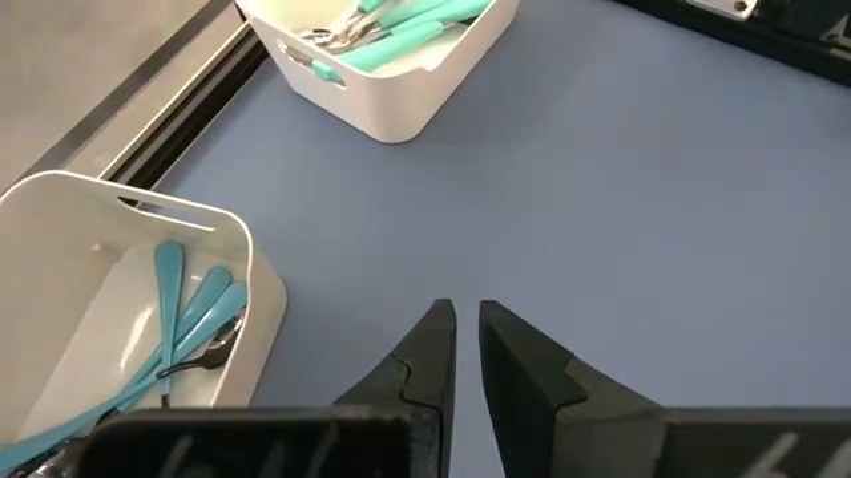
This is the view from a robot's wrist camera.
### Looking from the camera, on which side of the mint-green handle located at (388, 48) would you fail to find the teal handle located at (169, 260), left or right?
Right.

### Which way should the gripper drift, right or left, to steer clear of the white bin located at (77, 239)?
Right.

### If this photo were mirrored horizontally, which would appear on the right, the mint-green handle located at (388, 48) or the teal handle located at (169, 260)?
The teal handle.

